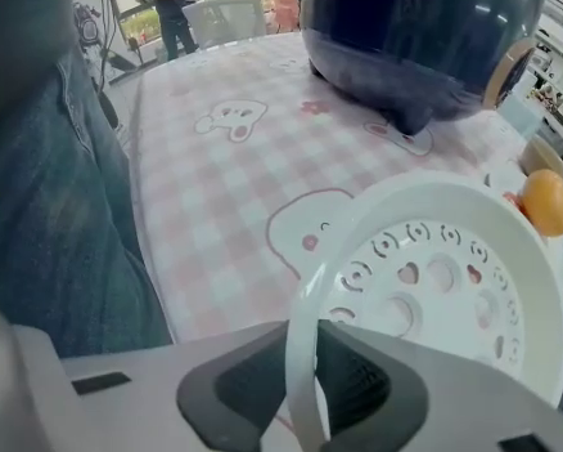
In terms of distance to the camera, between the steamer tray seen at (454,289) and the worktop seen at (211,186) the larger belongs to the worktop.
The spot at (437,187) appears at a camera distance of 12 cm.
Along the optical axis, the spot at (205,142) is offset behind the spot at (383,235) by 8 cm.
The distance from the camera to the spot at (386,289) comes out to 12 cm.
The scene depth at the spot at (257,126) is 21 cm.
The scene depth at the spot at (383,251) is 13 cm.
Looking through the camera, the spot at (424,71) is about 12 cm away.
